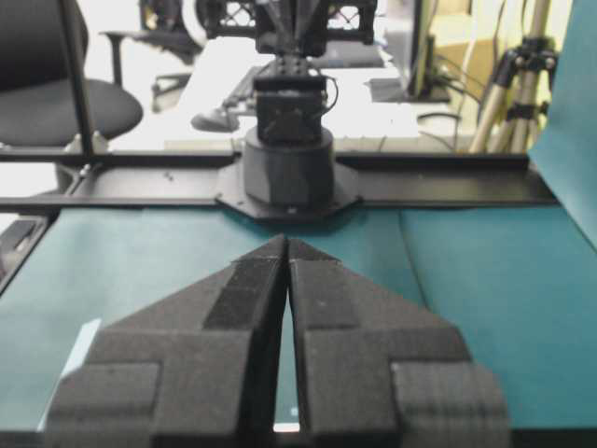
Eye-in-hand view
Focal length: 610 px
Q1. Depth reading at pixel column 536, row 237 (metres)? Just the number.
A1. 0.721

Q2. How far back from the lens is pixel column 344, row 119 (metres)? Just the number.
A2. 1.172

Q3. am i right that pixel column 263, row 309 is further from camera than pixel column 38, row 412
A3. nope

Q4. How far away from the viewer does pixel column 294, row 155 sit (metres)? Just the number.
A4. 0.682

